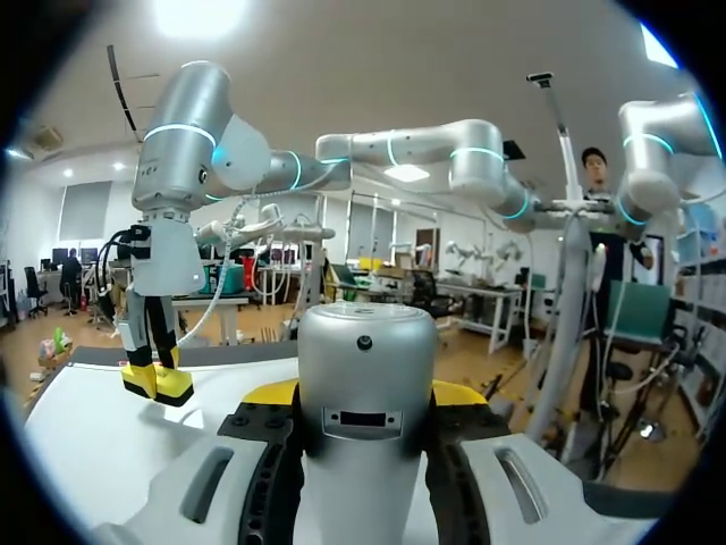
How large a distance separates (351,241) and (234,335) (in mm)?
4011

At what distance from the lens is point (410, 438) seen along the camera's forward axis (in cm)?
7.1

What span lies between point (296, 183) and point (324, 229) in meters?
1.432

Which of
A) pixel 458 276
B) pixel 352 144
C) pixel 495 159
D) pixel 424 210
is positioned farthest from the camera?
pixel 424 210

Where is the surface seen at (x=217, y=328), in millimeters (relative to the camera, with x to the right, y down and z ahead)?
(-1852, 580, 2478)

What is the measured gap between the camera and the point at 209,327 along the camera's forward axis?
2452mm

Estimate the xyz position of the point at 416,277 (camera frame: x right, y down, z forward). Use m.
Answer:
(0.687, -0.052, 3.404)

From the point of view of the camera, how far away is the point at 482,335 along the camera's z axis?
126.55 inches

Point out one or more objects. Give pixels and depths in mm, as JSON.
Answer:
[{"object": "probe", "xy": [366, 375], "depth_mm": 69}]

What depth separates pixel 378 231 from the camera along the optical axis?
16.755ft

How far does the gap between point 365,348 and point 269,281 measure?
487.1 cm

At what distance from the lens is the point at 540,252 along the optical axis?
353.4 centimetres

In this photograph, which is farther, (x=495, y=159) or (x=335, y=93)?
(x=335, y=93)

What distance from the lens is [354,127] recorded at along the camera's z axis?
2.551m

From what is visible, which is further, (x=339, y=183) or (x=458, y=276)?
(x=458, y=276)

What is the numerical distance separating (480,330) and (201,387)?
11.451 feet

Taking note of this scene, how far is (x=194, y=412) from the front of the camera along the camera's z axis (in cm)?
22.5

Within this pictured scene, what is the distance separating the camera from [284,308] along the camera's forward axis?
4278 mm
